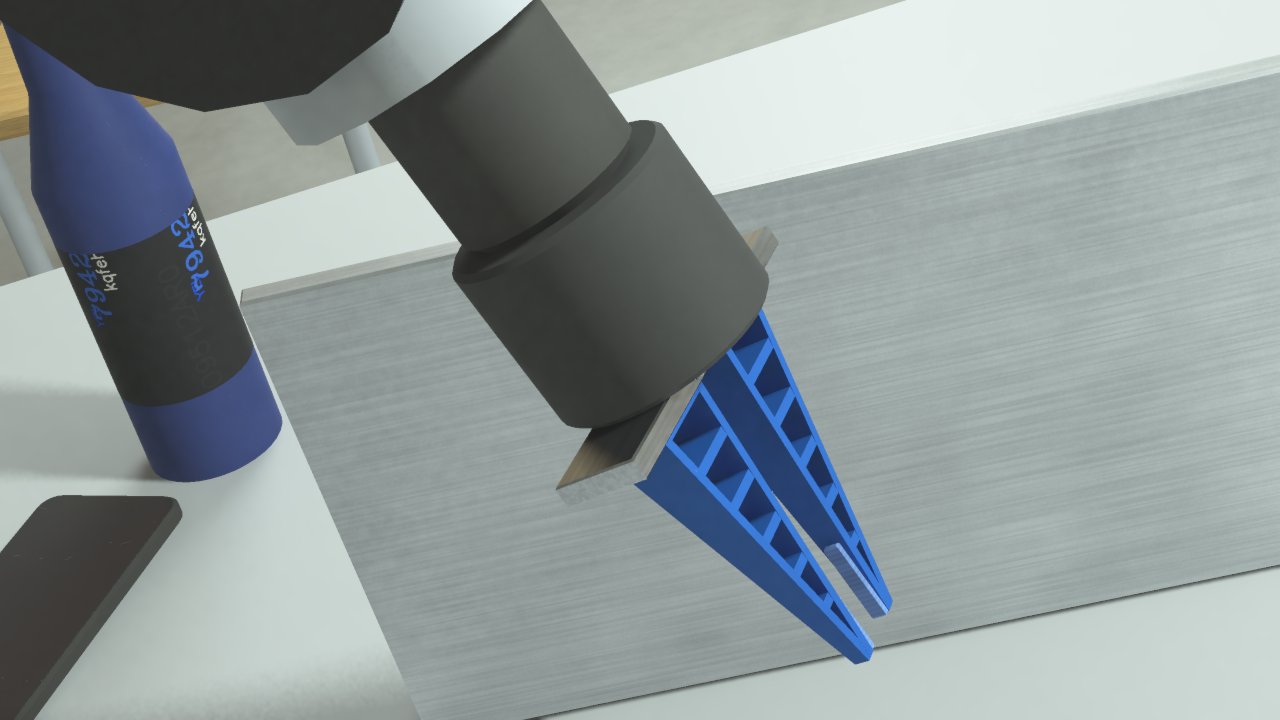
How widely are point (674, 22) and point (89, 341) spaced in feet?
7.240

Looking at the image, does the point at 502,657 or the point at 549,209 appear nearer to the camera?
the point at 549,209

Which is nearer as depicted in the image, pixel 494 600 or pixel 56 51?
pixel 56 51

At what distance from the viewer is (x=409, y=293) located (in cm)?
63.4

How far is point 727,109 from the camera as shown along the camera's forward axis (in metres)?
1.107

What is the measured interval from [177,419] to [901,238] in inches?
15.47

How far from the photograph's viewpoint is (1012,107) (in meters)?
1.038

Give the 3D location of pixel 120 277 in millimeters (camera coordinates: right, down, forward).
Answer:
(-208, -33, 876)

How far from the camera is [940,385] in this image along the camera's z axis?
66.8 centimetres

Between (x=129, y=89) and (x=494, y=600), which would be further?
(x=494, y=600)

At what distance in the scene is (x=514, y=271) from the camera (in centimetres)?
48.6

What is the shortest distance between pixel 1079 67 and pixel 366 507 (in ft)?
1.679

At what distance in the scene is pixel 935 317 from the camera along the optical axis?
0.652m

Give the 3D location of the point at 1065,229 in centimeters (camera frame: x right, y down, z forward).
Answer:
(12.3, -3.8, 63.4)

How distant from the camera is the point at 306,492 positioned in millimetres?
904

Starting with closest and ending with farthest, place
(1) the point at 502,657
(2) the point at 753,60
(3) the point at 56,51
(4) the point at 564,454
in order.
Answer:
(3) the point at 56,51 < (4) the point at 564,454 < (1) the point at 502,657 < (2) the point at 753,60

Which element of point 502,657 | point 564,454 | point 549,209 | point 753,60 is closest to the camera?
point 549,209

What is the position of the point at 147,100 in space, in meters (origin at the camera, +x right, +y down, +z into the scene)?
(-0.505, -0.266, 2.243)

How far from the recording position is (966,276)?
2.108ft

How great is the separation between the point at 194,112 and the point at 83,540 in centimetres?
251.1

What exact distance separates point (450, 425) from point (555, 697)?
12.6 cm

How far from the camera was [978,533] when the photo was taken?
70.8cm

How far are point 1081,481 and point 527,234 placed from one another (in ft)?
0.899
